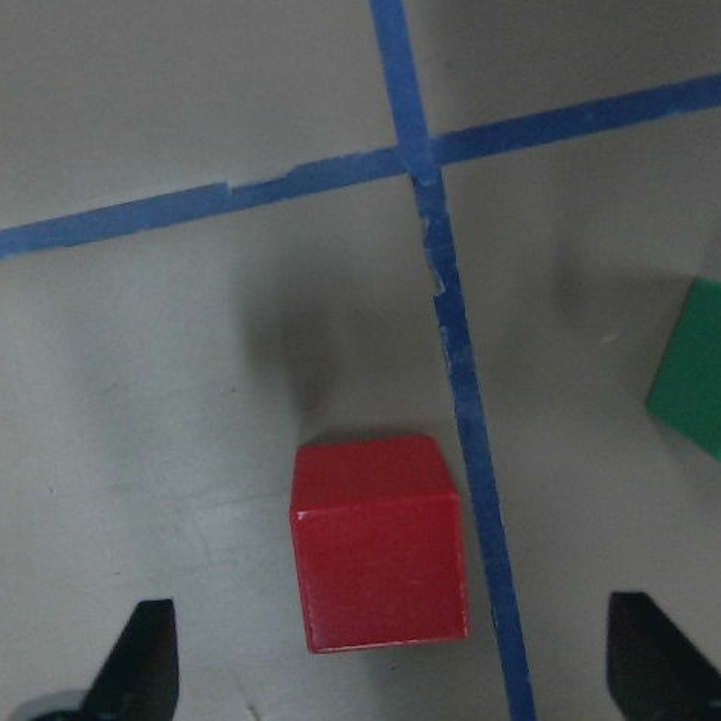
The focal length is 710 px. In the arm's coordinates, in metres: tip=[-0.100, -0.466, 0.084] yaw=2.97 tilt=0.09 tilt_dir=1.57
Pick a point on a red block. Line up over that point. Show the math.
Red block: pixel (377, 529)
Where the gripper would land: (374, 529)
Gap right in the picture ≈ 0.001 m
Gap up in the picture ≈ 0.000 m
Picture right, in the arm's axes = (cos(yaw), sin(yaw)) = (cos(2.97), sin(2.97)) = (-0.985, 0.171)
Picture up, in the arm's axes = (-sin(yaw), cos(yaw)) = (-0.171, -0.985)
Move = gap right × picture right + gap up × picture up = 0.001 × (-0.985, 0.171) + 0.000 × (-0.171, -0.985) = (-0.001, 0.000) m
Goal = tip + move = (-0.100, -0.466) + (-0.001, 0.000) = (-0.101, -0.466) m
Distance to move = √((-0.001)² + 0.000²) = 0.001 m
Lined up before the move (within 0.02 m)? 0.001 < 0.02, so yes
